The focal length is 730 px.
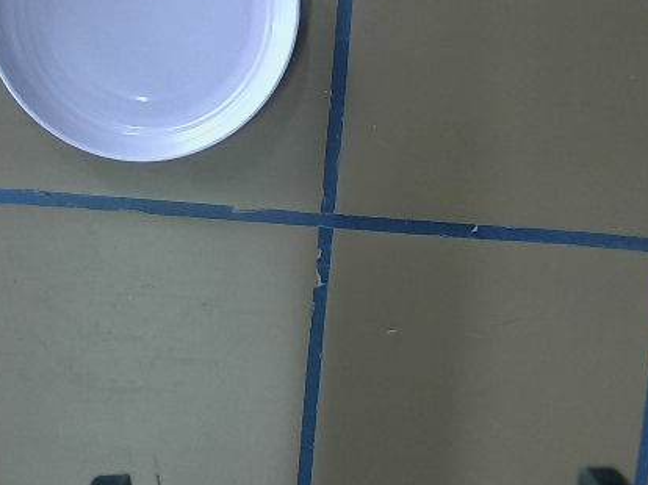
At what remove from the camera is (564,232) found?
0.508 m

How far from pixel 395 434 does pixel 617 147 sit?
0.824ft

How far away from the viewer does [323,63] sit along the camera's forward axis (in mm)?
485

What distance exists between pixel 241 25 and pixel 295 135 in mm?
80

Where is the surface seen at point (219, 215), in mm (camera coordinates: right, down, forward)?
(-72, -19, 495)

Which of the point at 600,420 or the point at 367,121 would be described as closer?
the point at 367,121

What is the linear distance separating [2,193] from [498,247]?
342mm

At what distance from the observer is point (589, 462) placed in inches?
20.96

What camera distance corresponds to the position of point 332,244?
1.645ft

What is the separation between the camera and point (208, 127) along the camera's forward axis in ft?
1.538

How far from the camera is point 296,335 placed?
0.509 meters

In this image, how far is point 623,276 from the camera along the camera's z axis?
51.4cm

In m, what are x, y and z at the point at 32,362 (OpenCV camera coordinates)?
(-0.204, 0.084, 0.502)

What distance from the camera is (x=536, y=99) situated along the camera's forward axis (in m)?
0.495

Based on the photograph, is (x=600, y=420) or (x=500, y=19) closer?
(x=500, y=19)

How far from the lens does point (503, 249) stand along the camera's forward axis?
50.8 cm

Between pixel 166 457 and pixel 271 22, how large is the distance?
31.0cm

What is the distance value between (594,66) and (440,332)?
0.682 feet

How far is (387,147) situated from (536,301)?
150 mm

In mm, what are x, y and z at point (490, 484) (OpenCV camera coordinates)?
(119, 174, 531)
